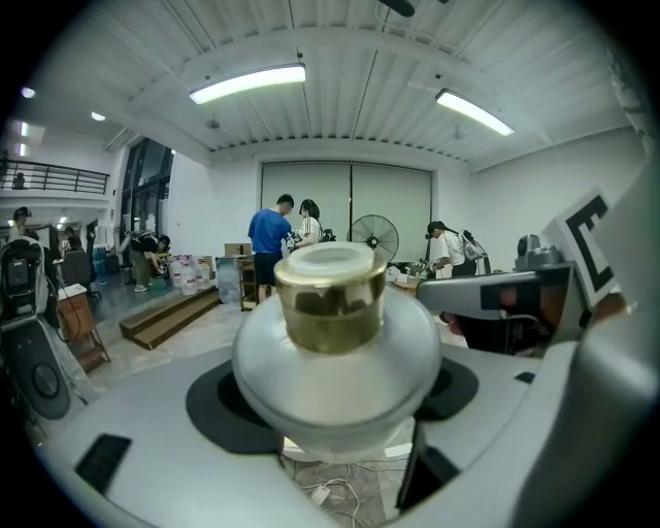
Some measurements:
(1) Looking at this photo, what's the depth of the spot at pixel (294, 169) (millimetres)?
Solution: Approx. 2605 millimetres.
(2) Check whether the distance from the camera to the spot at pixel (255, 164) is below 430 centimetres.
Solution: Yes.
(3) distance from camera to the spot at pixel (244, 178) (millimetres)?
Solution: Approx. 2404 millimetres.
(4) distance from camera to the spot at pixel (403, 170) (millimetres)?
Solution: Approx. 2670 millimetres.
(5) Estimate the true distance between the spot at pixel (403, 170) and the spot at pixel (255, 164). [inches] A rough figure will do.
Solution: Approx. 111 inches.
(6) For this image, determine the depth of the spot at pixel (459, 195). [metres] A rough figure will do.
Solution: Approx. 2.58 metres.
